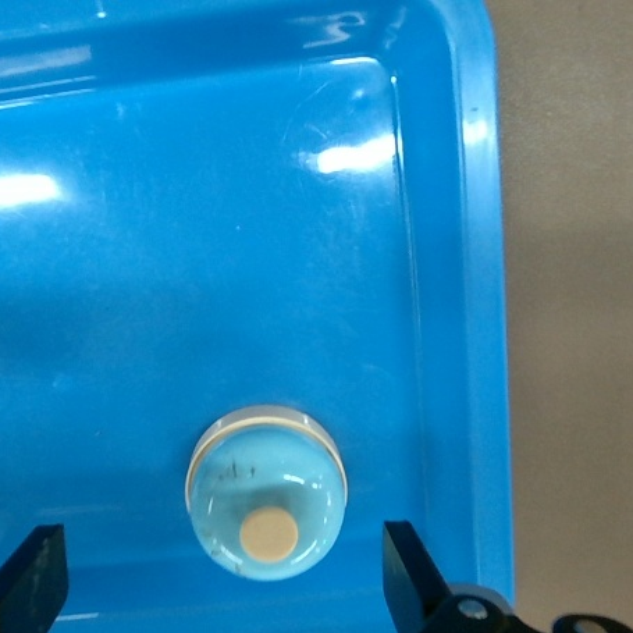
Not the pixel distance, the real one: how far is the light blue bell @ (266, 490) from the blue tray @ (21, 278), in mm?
Close to 124mm.
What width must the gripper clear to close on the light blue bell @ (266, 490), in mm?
My estimate is 61mm.
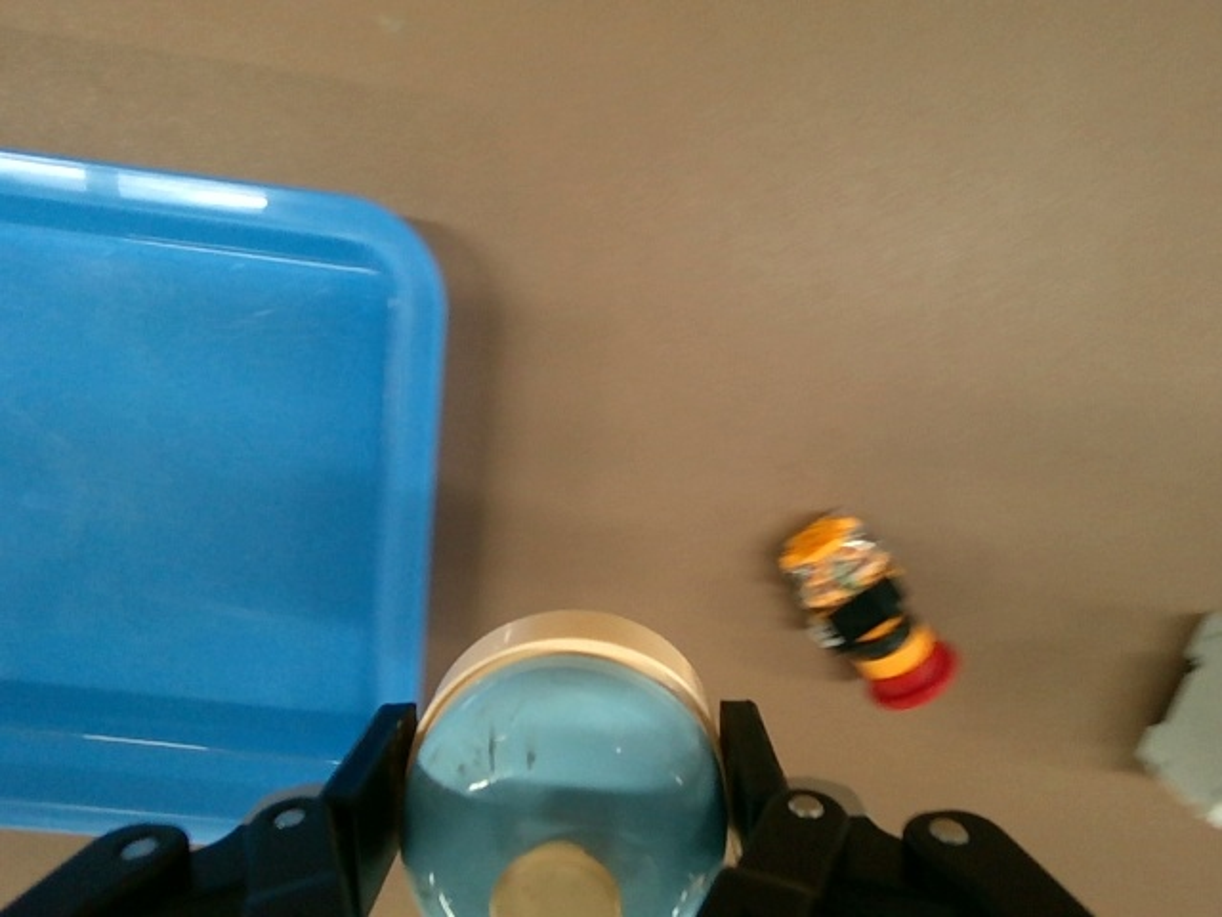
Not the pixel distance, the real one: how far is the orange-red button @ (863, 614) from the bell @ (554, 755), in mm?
Close to 195mm.
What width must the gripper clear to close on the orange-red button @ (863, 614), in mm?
My estimate is 40mm.
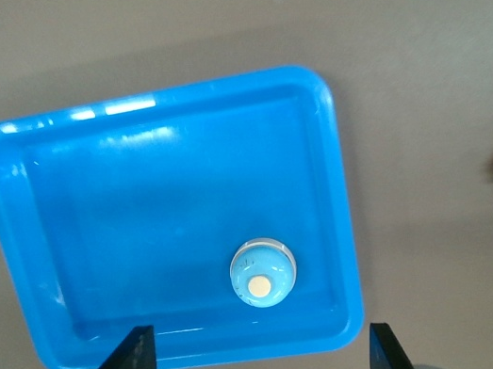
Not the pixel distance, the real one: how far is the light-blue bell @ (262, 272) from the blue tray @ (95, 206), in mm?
Close to 182mm.
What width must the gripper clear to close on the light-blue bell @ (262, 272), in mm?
My estimate is 62mm.
